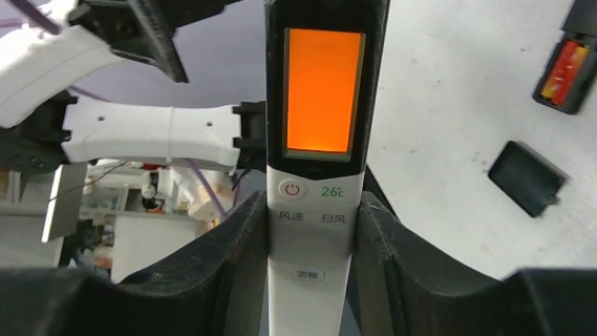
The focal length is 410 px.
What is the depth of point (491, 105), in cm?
36.9
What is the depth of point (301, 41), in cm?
9.7
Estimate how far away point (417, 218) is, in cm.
43.3
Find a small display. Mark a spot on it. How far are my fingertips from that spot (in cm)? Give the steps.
Where the fingertips would meet: at (310, 199), depth ≈ 14.9 cm
Small display: at (324, 59), depth ≈ 9.9 cm
Ahead = object depth − fingertip depth = 9.9 − 14.9 = -5.0 cm
Right of the fingertips ≈ 0.4 cm
Down from the fingertips ≈ -4.0 cm
Distance = √(ahead² + right² + down²) = √((-5.0)² + 0.4² + (-4.0)²) = 6.4 cm
